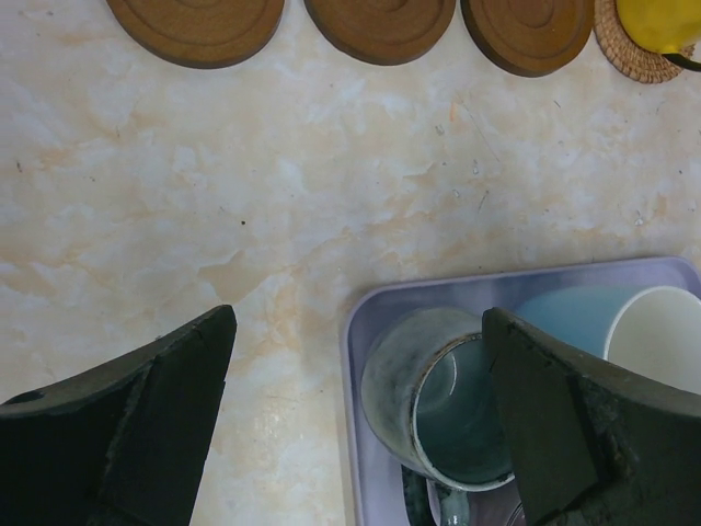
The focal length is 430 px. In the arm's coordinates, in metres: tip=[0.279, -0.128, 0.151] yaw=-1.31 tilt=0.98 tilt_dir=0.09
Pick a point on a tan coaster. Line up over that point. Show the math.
Tan coaster: at (648, 68)
Going straight down, the gripper lands at: (310, 310)
Error right in the image ~ 0.278 m
Error up in the image ~ 0.196 m
Image right, in the arm's axes = (cos(yaw), sin(yaw)) = (cos(-1.31), sin(-1.31)) = (0.258, -0.966)
Image up, in the arm's axes = (-sin(yaw), cos(yaw)) = (0.966, 0.258)
Move = error right * image right + error up * image up = 0.278 * (0.258, -0.966) + 0.196 * (0.966, 0.258) = (0.261, -0.218) m
Goal = tip + move = (0.279, -0.128) + (0.261, -0.218) = (0.540, -0.346) m
Distance to move = sqrt(0.261**2 + (-0.218)**2) = 0.340 m
Lined up to begin with (within 0.02 m)? 0.340 >= 0.02, so no
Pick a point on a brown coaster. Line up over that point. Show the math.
Brown coaster: at (193, 33)
Going straight down, the gripper lands at: (310, 310)
Error right in the image ~ -0.075 m
Error up in the image ~ 0.169 m
Image right, in the arm's axes = (cos(yaw), sin(yaw)) = (cos(-1.31), sin(-1.31)) = (0.258, -0.966)
Image up, in the arm's axes = (-sin(yaw), cos(yaw)) = (0.966, 0.258)
Move = error right * image right + error up * image up = -0.075 * (0.258, -0.966) + 0.169 * (0.966, 0.258) = (0.144, 0.116) m
Goal = tip + move = (0.279, -0.128) + (0.144, 0.116) = (0.423, -0.012) m
Distance to move = sqrt(0.144**2 + 0.116**2) = 0.185 m
Lined up to begin with (within 0.02 m)? 0.185 >= 0.02, so no
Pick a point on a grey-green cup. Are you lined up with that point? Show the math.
Grey-green cup: at (441, 380)
Going straight down, the gripper lands at: (310, 310)
Error right in the image ~ 0.084 m
Error up in the image ~ -0.046 m
Image right, in the arm's axes = (cos(yaw), sin(yaw)) = (cos(-1.31), sin(-1.31)) = (0.258, -0.966)
Image up, in the arm's axes = (-sin(yaw), cos(yaw)) = (0.966, 0.258)
Move = error right * image right + error up * image up = 0.084 * (0.258, -0.966) + (-0.046) * (0.966, 0.258) = (-0.023, -0.093) m
Goal = tip + move = (0.279, -0.128) + (-0.023, -0.093) = (0.256, -0.221) m
Distance to move = sqrt((-0.023)**2 + (-0.093)**2) = 0.096 m
Lined up (within 0.02 m)? 0.096 >= 0.02, so no
